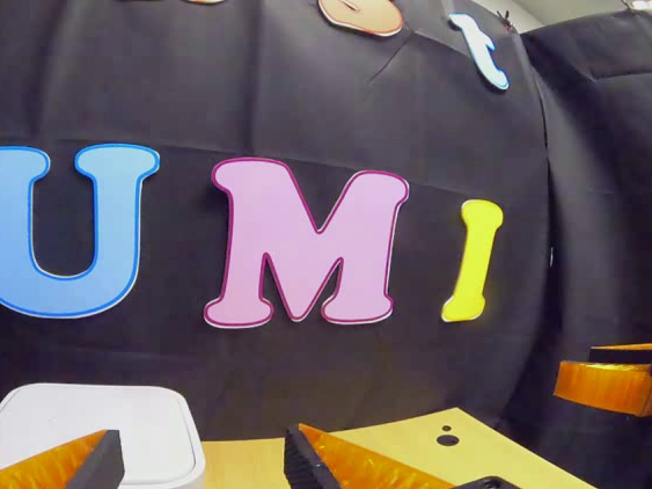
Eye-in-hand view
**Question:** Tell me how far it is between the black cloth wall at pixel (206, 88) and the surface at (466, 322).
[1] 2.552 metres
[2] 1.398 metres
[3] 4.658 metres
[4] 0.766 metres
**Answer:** [4] 0.766 metres

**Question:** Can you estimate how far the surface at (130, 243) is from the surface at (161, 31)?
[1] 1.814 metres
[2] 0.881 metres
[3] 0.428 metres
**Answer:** [3] 0.428 metres

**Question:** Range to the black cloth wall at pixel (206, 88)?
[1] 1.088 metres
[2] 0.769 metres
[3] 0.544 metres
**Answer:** [3] 0.544 metres

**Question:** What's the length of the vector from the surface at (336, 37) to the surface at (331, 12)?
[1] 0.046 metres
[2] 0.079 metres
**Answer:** [2] 0.079 metres

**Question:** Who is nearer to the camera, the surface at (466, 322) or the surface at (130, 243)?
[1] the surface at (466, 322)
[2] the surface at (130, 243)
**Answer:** [2] the surface at (130, 243)

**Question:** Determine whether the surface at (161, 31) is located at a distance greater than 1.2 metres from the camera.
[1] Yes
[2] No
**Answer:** [2] No

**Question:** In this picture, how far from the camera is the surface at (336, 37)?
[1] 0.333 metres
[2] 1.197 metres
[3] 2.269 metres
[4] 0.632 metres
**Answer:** [4] 0.632 metres

